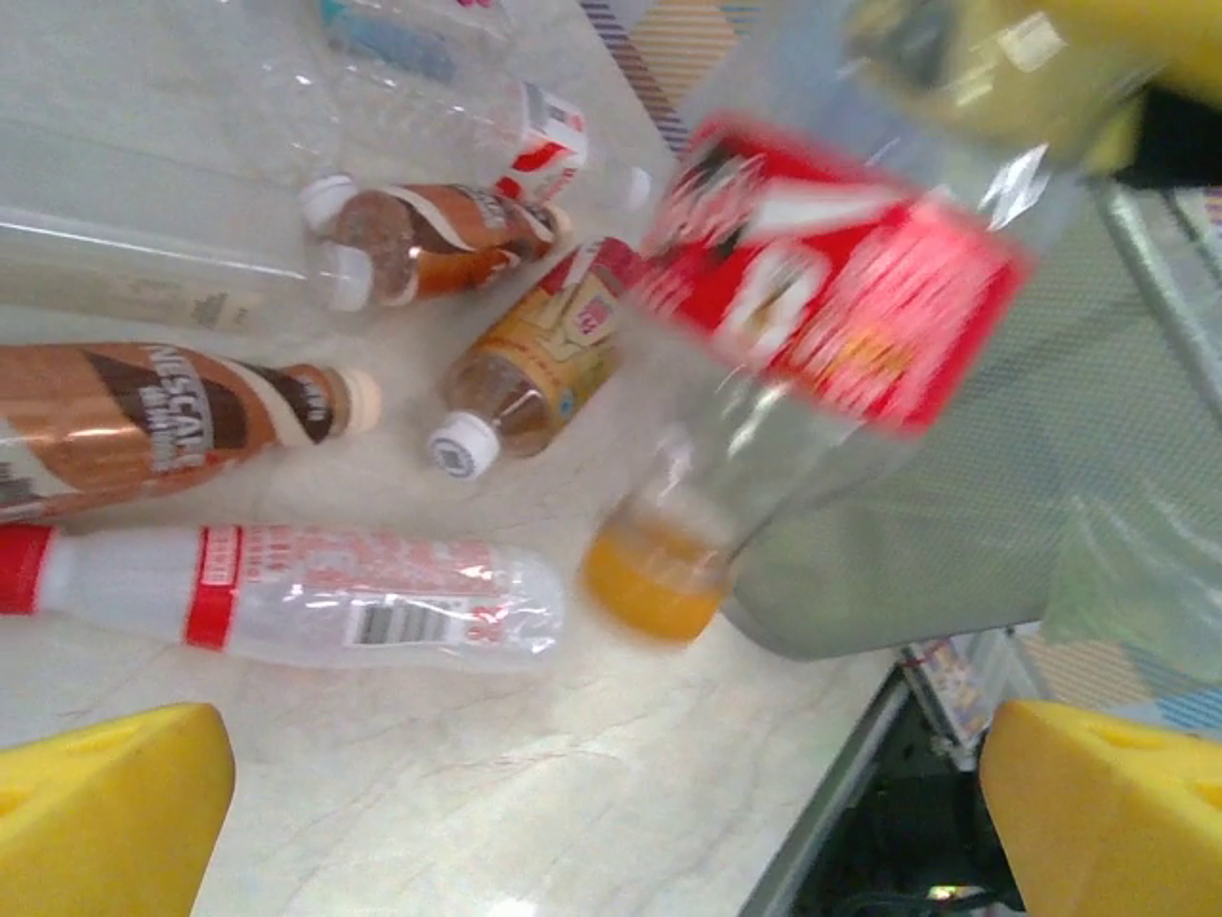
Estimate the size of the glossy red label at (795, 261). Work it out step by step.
Physical span ≈ 5.7 cm
Opposite edges: (665, 201), (980, 347)
Span in the image = √((980 − 665)² + (347 − 201)²) = 347 px
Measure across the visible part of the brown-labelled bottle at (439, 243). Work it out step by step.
Physical span ≈ 5.3 cm
Opposite edges: (432, 185), (445, 293)
Span in the image = √((445 − 432)² + (293 − 185)²) = 109 px
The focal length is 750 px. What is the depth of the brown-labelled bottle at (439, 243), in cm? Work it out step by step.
Depth = focal length × physical span ÷ span in the image = 750 × 5.3 ÷ 109 = 36.5 cm
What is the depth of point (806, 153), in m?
0.110
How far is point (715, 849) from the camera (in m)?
0.397
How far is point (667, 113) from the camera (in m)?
0.750
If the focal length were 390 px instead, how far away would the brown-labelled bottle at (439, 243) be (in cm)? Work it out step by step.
Depth = focal length × physical span ÷ span in the image = 390 × 5.3 ÷ 109 = 19.0 cm
